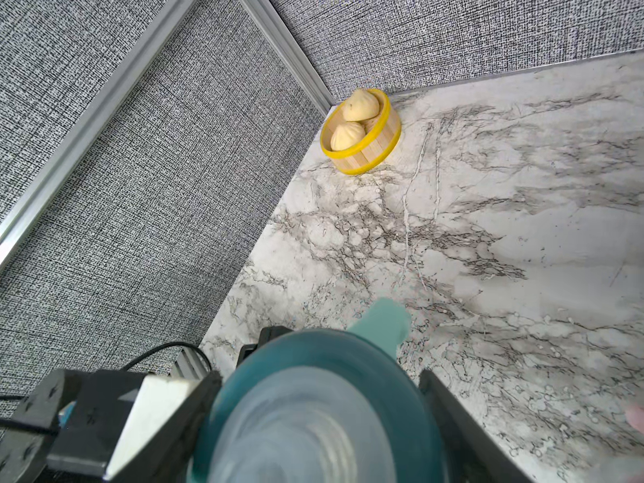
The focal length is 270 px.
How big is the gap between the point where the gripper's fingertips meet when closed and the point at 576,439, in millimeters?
300

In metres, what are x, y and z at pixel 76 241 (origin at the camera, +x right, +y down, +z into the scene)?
(-0.479, -0.001, 0.524)

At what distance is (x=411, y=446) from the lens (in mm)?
65

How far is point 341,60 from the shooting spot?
0.663m

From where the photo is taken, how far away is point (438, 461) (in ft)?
0.202

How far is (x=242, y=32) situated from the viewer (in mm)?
641

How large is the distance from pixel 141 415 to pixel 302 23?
77.1cm

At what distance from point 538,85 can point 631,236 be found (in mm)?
263

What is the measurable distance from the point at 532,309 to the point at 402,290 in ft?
0.509

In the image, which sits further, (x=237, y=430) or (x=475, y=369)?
(x=475, y=369)

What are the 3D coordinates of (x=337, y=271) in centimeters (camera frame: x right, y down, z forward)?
(2.8, 5.0, 50.1)

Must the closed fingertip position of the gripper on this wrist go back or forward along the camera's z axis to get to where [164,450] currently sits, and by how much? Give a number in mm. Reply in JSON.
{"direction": "back", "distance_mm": 37}

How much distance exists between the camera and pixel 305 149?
82.1cm

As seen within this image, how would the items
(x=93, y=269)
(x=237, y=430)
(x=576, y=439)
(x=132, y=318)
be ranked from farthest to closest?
1. (x=132, y=318)
2. (x=93, y=269)
3. (x=576, y=439)
4. (x=237, y=430)

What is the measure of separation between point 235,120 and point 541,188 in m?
0.637

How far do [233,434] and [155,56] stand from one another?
0.685 meters

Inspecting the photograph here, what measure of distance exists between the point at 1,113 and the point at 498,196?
78.6cm

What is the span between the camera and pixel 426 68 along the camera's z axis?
0.556 meters

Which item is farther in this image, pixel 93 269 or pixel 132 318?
pixel 132 318

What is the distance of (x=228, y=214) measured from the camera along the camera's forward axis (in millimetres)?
707

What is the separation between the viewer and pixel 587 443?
245mm

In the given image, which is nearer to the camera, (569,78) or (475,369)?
(475,369)

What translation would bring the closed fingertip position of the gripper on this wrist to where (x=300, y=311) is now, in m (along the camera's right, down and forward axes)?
(-0.042, 0.073, 0.416)

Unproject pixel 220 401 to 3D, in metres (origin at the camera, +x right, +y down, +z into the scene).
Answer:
(-0.028, 0.041, 0.076)

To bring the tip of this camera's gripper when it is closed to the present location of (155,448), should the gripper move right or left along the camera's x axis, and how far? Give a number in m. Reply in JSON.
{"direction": "left", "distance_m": 0.036}

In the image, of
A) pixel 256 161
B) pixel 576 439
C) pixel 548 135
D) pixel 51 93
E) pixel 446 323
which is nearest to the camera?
pixel 576 439

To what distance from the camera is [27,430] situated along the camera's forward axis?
15.1 centimetres
